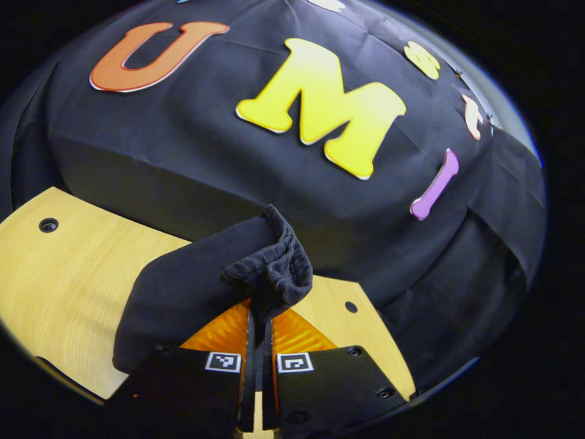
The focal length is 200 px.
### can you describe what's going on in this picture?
a wide-angle view shows a gripper with orange fingers at the bottom, with a bunched-up piece of dark fabric at its tips. behind it is a black cloth backdrop with colorful letters on it, including an orange u, a yellow m and a purple i. pale wood-look panels with round holes sit on either side of the gripper.

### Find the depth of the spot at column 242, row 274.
Looks like 0.120 m.

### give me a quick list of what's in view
colorful letters, black cloth backdrop, dark bunched fabric, wood-look panels, gripper with square markers

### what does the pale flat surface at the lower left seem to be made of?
it looks like wood, or something with a wood-grain finish.

